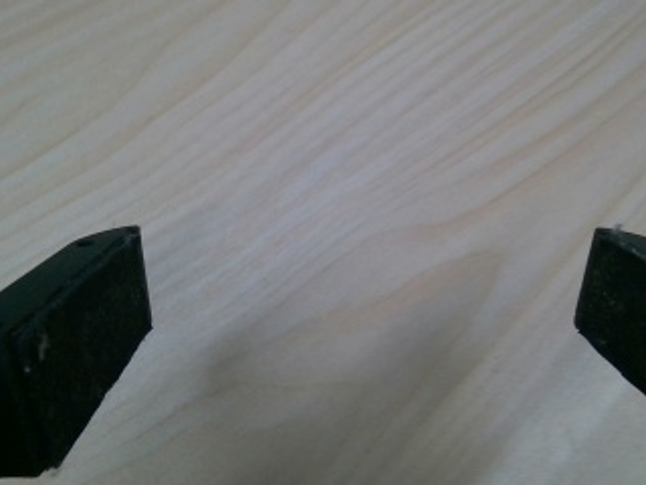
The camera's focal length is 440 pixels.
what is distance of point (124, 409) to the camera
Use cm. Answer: 11.8 cm
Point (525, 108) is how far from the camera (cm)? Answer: 15.6 cm
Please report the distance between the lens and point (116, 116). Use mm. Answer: 153 mm
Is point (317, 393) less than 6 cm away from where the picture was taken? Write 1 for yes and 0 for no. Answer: 0
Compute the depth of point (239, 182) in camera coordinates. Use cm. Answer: 14.4 cm
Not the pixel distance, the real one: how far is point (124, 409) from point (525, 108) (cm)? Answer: 16.2 cm
